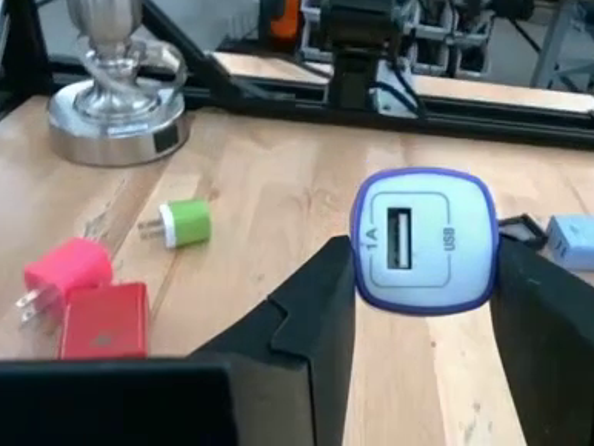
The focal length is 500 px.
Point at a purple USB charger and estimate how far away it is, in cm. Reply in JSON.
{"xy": [422, 239], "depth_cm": 9.7}
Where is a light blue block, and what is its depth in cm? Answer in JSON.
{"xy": [585, 242], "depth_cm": 40.3}
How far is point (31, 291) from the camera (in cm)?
30.3
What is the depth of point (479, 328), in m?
0.348
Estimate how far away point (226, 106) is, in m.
0.545
